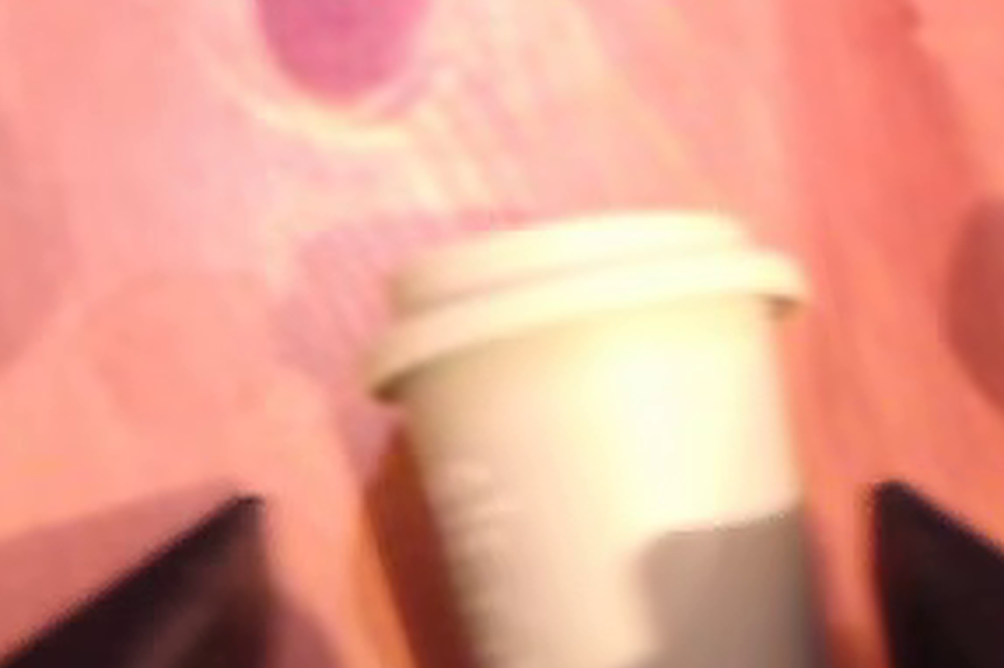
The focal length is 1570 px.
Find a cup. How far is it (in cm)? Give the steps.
Pixel: (585, 382)
Edges: (441, 535), (804, 515)
Apparent size = √((804 - 441)² + (535 - 515)²) = 364 px
Actual size ≈ 2.8 cm
Distance = focal length · actual size / apparent size = 1570 · 2.8 / 364 = 12.1 cm
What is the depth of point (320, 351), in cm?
14.6
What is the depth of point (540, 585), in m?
0.114
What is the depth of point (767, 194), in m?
0.159
